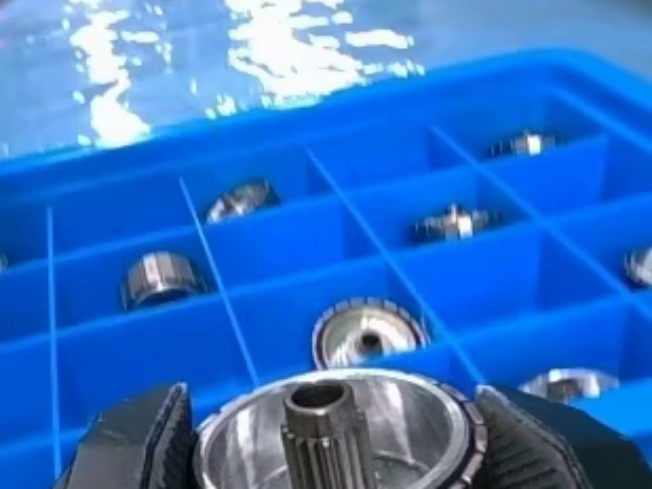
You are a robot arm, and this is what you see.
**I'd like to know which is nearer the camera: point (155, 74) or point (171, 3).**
point (155, 74)

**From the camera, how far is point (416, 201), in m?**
0.329 m

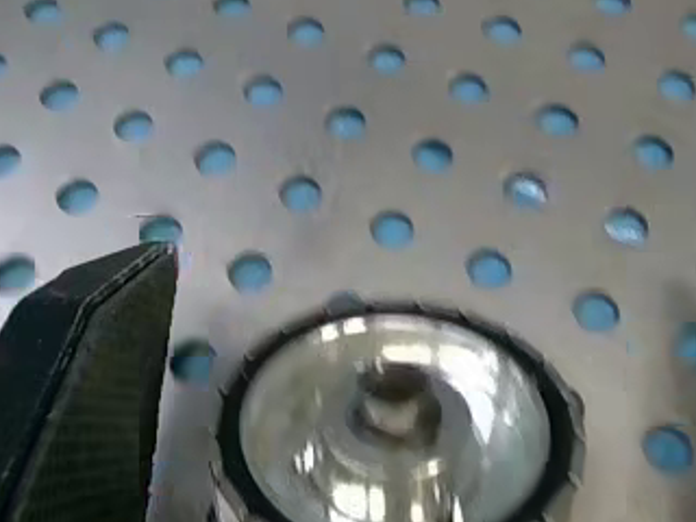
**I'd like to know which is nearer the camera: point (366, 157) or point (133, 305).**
point (133, 305)

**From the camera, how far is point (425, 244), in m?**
0.127 m

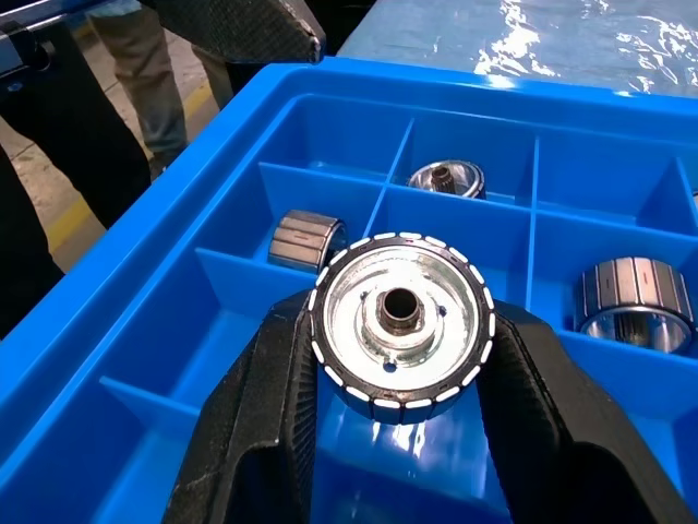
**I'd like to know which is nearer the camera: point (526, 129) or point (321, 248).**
point (321, 248)

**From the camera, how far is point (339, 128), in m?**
0.200 m

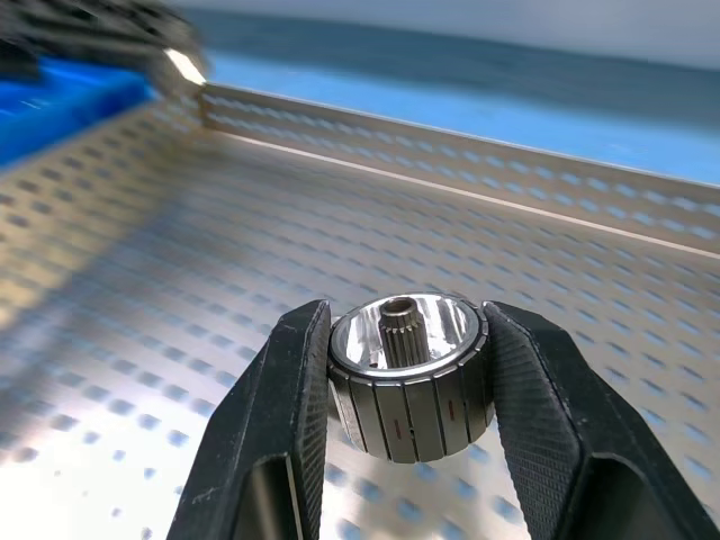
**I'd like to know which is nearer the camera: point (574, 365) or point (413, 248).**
point (574, 365)

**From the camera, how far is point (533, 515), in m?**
0.070 m

